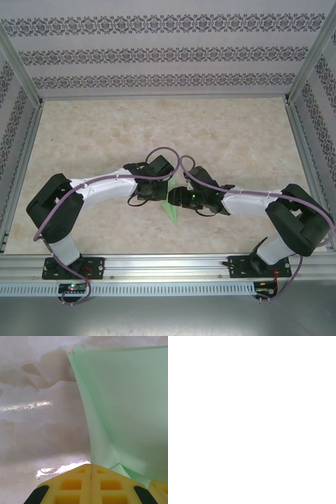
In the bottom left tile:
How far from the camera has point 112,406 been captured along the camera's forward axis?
10.6cm

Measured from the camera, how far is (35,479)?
0.12 meters

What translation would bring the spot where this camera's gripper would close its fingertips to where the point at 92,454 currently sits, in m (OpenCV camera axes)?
(0.003, -0.004, 0.030)

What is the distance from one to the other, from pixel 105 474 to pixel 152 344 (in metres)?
0.11

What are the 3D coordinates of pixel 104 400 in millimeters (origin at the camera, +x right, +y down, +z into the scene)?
(16, -16, 108)

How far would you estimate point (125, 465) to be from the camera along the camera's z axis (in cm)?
12.0

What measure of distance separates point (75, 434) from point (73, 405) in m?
0.03

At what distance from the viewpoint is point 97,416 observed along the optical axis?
0.12 m

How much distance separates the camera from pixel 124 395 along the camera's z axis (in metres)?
0.10

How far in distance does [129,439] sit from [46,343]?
9.9 centimetres

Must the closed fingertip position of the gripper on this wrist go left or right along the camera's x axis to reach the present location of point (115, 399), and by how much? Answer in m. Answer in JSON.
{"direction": "right", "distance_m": 0.019}

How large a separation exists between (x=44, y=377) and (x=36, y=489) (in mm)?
81

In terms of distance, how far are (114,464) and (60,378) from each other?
0.291ft

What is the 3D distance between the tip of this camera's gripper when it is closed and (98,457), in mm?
29

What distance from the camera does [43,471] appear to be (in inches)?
4.86

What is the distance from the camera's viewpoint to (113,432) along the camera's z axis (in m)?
0.12

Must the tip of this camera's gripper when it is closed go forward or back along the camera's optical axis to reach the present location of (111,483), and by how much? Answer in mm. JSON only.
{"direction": "back", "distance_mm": 23}

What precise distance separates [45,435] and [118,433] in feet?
0.20

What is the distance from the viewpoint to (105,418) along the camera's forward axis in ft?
0.38

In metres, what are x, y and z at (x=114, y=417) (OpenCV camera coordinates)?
(0.025, -0.002, 0.108)

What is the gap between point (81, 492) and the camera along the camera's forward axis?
0.06 m

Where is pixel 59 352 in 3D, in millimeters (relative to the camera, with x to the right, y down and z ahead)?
(-19, -52, 108)
